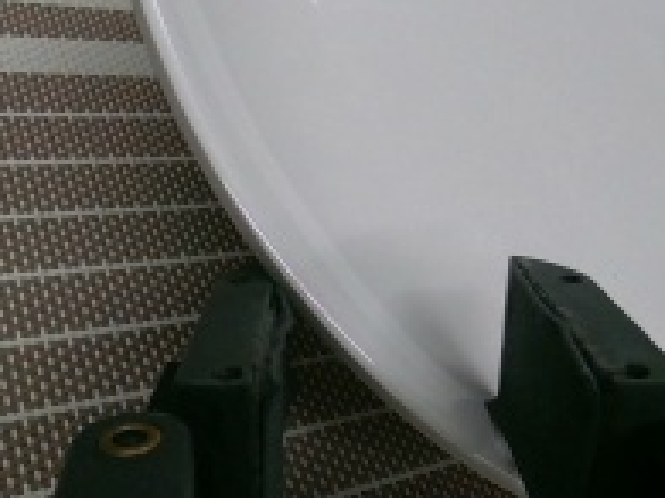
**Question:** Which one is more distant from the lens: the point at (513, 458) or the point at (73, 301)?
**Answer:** the point at (73, 301)

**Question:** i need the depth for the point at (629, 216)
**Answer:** 154 mm

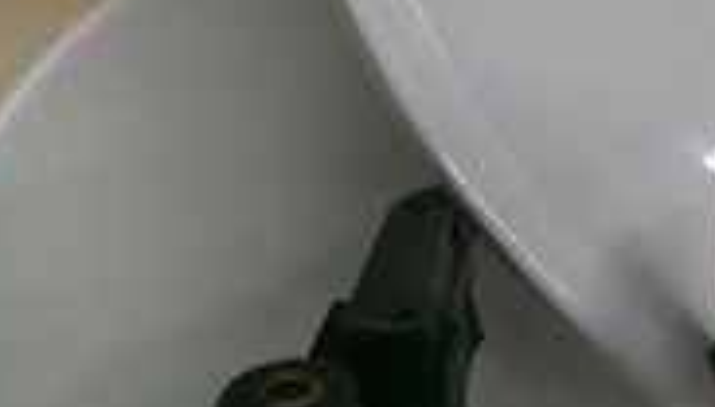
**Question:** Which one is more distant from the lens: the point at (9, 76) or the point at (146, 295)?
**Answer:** the point at (9, 76)

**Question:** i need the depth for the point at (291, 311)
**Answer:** 131 mm

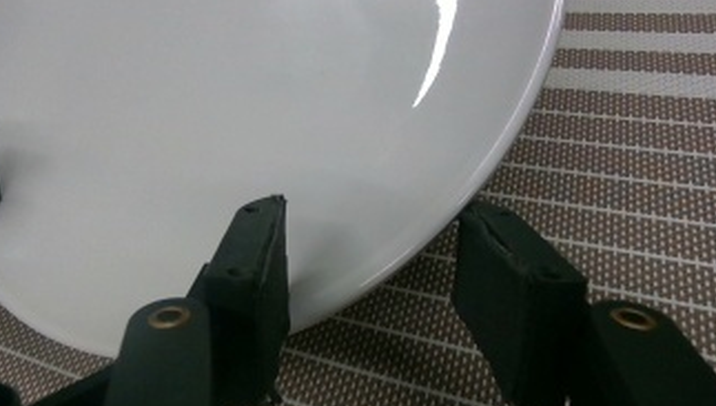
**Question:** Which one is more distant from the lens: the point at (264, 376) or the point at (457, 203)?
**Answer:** the point at (457, 203)

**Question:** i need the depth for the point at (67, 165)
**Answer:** 155 mm

